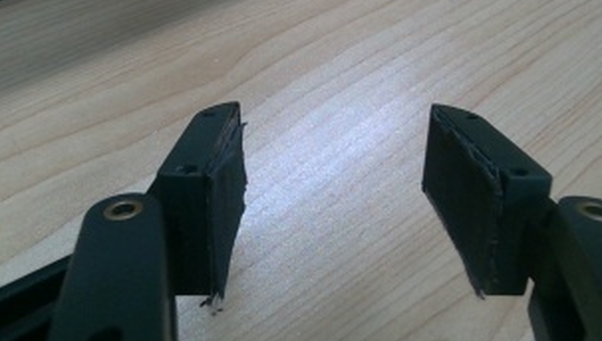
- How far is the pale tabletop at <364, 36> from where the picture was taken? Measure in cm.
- 18.8 centimetres
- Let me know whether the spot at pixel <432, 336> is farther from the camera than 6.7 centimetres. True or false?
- True
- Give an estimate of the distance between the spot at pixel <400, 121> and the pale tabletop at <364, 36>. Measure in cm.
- 4.5 centimetres
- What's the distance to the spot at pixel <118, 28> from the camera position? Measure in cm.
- 17.0 centimetres
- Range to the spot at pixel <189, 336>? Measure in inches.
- 5.0 inches
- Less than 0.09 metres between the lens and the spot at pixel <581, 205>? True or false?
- True
